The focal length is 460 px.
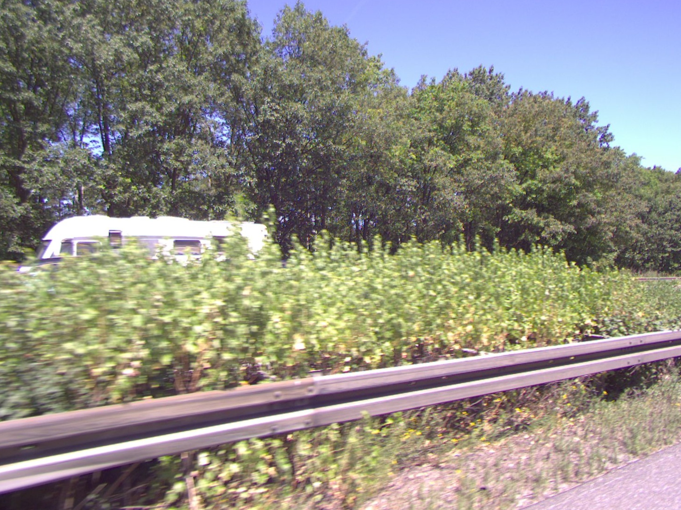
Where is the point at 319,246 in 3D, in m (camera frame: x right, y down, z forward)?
(-0.20, -0.07, 4.19)

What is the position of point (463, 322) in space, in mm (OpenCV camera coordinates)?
(980, 520, 3783)

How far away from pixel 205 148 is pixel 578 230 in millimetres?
41108

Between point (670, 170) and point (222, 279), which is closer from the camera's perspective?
point (222, 279)

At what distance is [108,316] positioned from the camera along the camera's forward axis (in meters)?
2.46

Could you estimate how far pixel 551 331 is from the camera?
4.42 metres

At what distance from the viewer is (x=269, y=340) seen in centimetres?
290

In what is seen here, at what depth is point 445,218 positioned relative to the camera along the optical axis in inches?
1469

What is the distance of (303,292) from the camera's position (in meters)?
2.84

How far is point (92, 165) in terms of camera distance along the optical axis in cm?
2383

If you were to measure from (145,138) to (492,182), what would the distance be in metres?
28.1

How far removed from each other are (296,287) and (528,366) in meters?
2.40

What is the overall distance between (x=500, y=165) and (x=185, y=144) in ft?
83.8

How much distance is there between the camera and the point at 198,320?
2.64 meters

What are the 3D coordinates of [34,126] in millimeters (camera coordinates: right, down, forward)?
(-16003, -6480, 22824)

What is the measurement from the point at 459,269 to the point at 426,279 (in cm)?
69

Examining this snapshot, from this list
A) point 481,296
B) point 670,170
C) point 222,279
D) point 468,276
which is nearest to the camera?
point 222,279

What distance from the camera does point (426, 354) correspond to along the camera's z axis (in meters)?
3.68

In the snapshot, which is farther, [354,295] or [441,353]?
[441,353]

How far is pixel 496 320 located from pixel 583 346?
83cm

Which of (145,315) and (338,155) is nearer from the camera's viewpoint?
(145,315)

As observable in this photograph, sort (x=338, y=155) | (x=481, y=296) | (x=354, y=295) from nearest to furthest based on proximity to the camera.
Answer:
(x=354, y=295)
(x=481, y=296)
(x=338, y=155)

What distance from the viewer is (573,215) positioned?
145 feet
